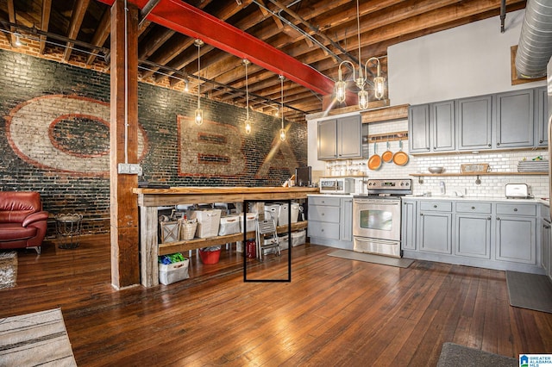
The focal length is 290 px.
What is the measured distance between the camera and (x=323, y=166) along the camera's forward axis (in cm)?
670

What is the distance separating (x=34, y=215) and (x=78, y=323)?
11.4ft

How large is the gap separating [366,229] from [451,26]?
3864 mm

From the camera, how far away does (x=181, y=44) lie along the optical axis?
5.49m

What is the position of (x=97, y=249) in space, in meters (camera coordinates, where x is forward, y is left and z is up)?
(5.22, 3.19, -1.18)

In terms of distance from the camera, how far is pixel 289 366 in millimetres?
1950

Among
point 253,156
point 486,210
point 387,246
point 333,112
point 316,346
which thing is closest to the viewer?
point 316,346

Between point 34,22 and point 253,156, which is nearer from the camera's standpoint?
point 34,22

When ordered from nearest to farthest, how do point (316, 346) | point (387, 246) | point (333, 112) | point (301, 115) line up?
point (316, 346), point (387, 246), point (333, 112), point (301, 115)

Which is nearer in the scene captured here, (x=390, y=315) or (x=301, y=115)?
(x=390, y=315)

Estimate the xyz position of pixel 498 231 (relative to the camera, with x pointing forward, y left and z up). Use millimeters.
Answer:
(4035, -3084, -662)

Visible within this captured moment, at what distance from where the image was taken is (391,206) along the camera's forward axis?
4.88m

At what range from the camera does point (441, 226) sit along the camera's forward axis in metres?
4.47

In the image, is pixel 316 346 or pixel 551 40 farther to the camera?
pixel 551 40

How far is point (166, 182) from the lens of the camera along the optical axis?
23.7 feet

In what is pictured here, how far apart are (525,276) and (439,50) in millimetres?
3862

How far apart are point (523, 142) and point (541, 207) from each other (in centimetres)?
104

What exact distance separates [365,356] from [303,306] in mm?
927

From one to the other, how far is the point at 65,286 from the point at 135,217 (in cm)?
111

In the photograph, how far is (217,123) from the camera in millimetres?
8391

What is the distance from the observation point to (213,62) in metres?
6.30

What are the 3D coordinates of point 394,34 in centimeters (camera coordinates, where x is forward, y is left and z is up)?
(515, -209, 263)

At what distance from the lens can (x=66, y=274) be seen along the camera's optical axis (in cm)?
386
